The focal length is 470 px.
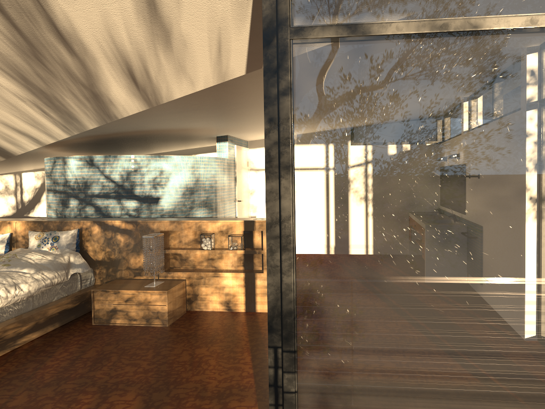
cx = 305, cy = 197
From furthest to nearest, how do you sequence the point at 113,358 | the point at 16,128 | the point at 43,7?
the point at 16,128 > the point at 113,358 > the point at 43,7

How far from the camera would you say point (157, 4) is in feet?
8.70

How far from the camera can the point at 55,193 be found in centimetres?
624

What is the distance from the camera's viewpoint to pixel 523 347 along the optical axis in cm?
187

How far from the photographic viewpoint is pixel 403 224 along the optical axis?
1906mm

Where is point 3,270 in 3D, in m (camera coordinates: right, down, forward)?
(-2.75, 0.67, 4.28)

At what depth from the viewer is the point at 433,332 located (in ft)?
6.27

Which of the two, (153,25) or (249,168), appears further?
(249,168)

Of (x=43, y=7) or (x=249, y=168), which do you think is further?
(x=249, y=168)

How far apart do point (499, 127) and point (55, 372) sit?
3.46 meters

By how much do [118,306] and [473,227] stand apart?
3.81 meters

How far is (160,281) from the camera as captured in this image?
194 inches

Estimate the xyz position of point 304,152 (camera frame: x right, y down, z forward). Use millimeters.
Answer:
(-3, -185, 1941)

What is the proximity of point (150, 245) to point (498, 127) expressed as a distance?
3836 millimetres

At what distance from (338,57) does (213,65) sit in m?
1.87

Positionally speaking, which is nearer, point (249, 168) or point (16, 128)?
point (16, 128)

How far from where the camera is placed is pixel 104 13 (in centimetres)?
275

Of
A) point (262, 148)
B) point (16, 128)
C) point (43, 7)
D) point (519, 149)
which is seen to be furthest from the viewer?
point (262, 148)

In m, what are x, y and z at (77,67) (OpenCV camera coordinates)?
(-1.73, -0.99, 3.57)

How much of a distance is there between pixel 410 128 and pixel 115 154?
24.4ft

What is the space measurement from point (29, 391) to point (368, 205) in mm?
2778

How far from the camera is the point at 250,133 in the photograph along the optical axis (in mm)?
7677

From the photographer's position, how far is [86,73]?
3.70m
